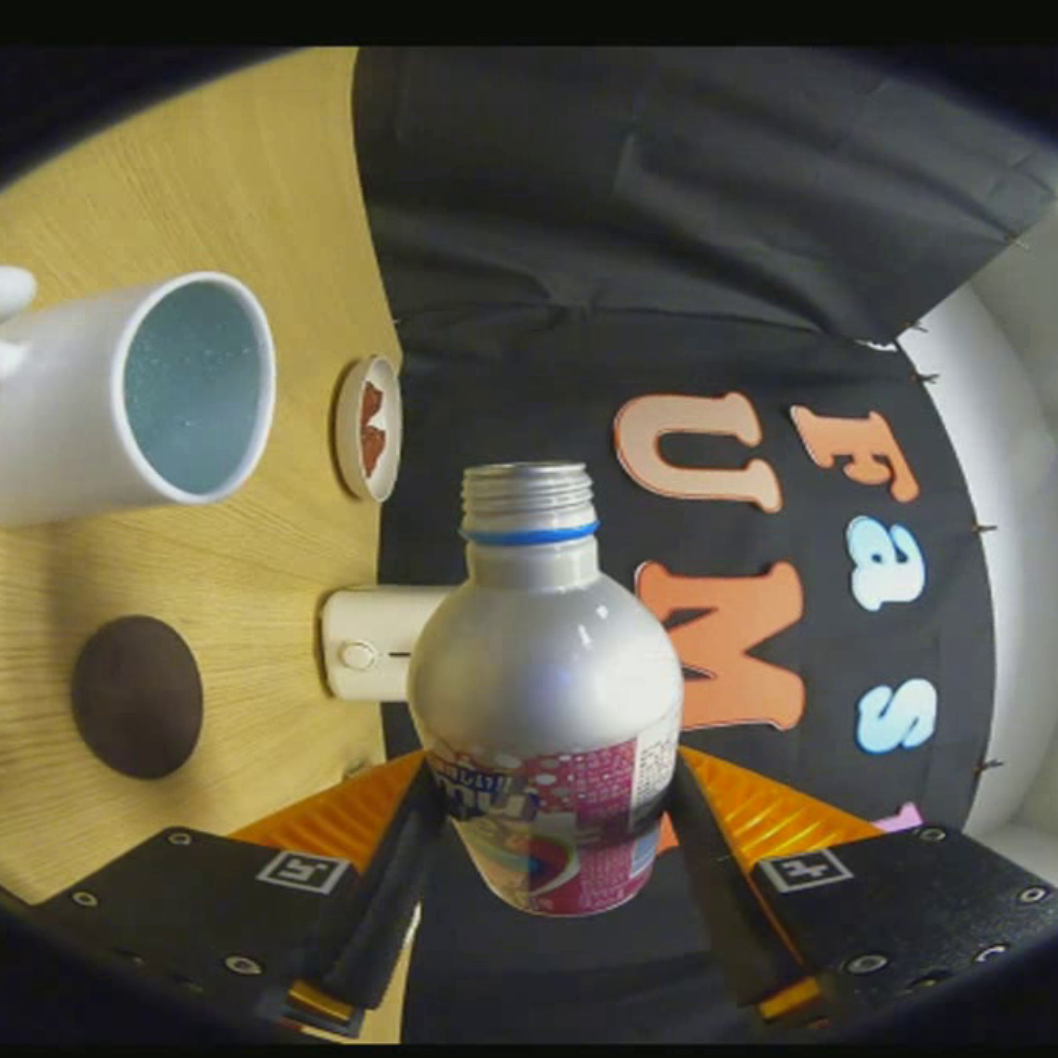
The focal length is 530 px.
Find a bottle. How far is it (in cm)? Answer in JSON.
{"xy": [546, 662], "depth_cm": 10.4}
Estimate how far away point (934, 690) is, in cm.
81.3
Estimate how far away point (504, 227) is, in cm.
67.4
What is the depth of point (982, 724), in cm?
81.1
